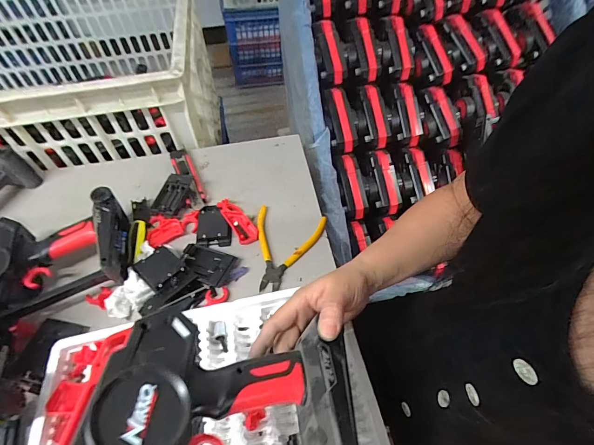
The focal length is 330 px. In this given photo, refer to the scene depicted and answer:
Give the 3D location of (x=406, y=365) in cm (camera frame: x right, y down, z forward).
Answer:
(14.4, 18.9, 44.0)

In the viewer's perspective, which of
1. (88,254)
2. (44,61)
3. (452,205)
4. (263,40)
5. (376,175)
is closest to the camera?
(452,205)

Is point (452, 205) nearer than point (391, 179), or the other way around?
point (452, 205)

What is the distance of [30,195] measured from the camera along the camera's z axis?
597 mm

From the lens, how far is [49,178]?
2.030 ft

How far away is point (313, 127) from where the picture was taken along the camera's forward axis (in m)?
0.677

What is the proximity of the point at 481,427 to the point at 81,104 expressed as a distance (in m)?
0.701

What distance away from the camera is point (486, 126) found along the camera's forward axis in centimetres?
66.9

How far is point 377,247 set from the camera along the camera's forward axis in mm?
389

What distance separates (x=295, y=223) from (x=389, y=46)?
1.603ft

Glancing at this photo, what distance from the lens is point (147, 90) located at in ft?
1.814

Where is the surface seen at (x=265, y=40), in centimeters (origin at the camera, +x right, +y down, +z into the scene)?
(-17.5, -99.7, 183.3)

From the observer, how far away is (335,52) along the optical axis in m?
0.717

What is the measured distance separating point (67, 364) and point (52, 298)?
0.310 ft

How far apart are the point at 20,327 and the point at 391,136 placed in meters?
0.730

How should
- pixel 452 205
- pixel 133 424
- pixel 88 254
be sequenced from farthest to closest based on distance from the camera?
1. pixel 88 254
2. pixel 452 205
3. pixel 133 424

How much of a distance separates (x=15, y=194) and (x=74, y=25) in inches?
26.57

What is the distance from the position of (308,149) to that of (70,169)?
463mm

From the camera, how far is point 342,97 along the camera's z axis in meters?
0.736

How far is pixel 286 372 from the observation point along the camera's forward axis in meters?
0.274

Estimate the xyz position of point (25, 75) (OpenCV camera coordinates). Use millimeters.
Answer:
(-866, -468, 1065)

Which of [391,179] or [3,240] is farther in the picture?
[391,179]
